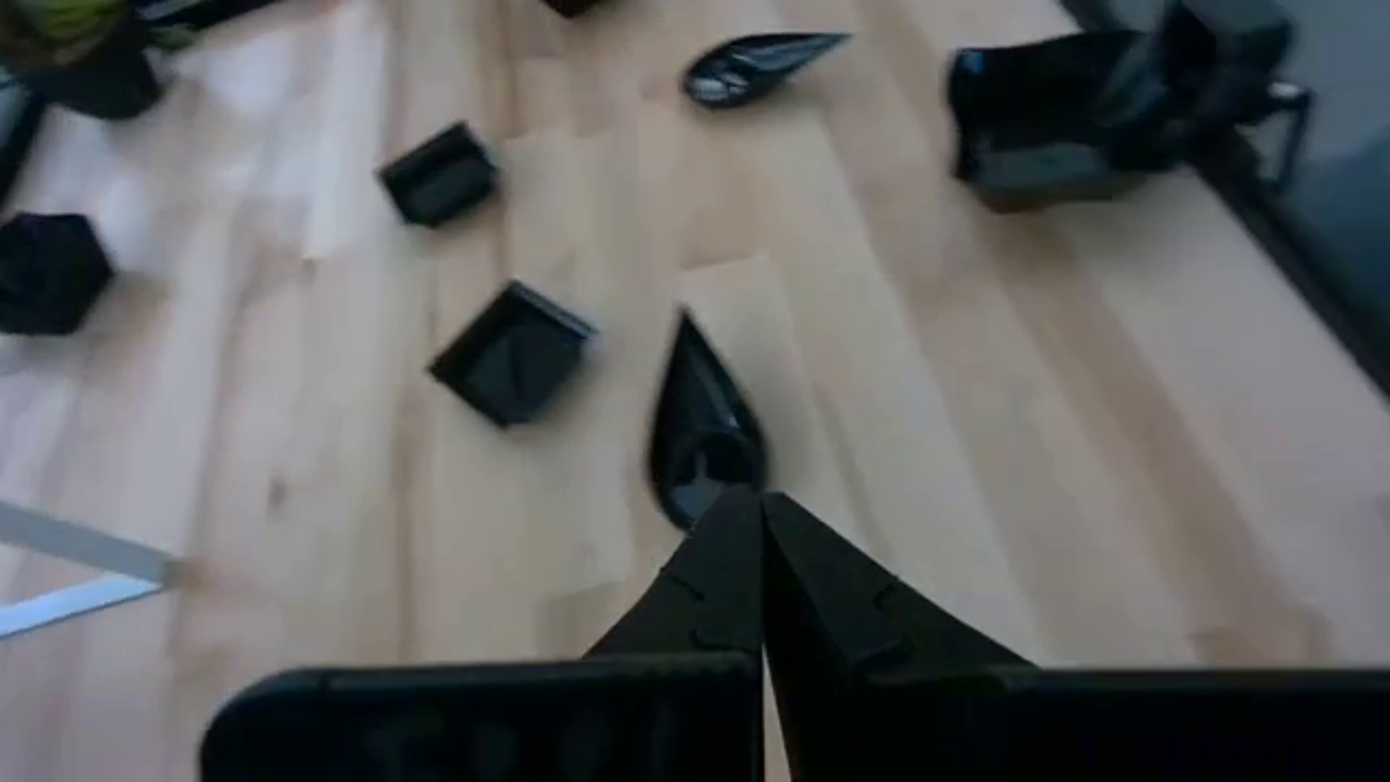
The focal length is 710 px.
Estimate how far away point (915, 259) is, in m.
0.316
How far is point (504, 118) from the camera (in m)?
0.437
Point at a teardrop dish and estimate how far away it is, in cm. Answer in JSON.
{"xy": [702, 426], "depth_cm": 28.5}
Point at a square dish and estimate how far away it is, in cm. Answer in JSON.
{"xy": [515, 352], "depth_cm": 33.2}
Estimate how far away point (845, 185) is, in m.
0.346
